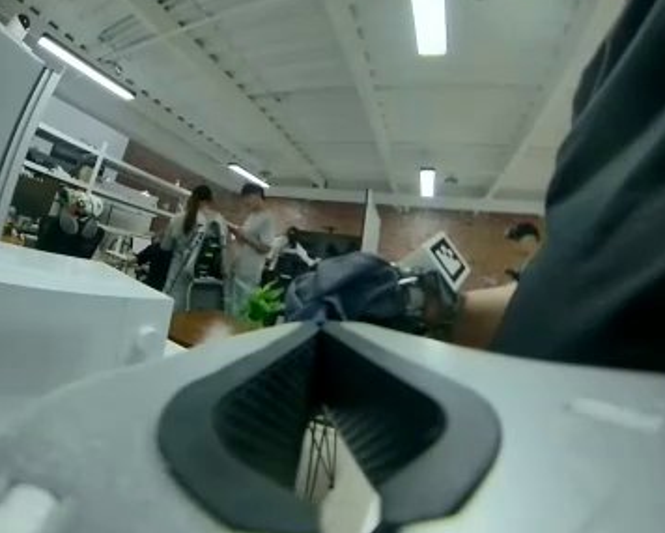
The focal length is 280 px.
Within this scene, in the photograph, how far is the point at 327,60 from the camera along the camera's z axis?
6.797ft

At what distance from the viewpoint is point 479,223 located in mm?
4277

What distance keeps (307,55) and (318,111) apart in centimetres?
95.1

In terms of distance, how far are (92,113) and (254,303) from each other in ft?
13.025

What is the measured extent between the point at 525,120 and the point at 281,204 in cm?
363.5

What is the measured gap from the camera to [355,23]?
1.595 m

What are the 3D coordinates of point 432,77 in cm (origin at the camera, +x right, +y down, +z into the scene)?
(95.9, -164.7, 212.0)

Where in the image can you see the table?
(324, 432)

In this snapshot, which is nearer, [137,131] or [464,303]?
[464,303]

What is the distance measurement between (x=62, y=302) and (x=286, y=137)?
12.976 feet

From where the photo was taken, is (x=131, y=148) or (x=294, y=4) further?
(x=131, y=148)

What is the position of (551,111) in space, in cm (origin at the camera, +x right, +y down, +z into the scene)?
(216.8, -132.5, 209.1)

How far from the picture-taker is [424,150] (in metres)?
3.572

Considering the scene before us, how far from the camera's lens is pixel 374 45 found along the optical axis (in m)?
1.825

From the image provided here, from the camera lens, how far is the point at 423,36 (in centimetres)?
126.9

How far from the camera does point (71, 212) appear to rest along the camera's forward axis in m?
1.453

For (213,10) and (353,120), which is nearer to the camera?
(213,10)

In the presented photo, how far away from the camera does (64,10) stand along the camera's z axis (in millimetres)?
1259
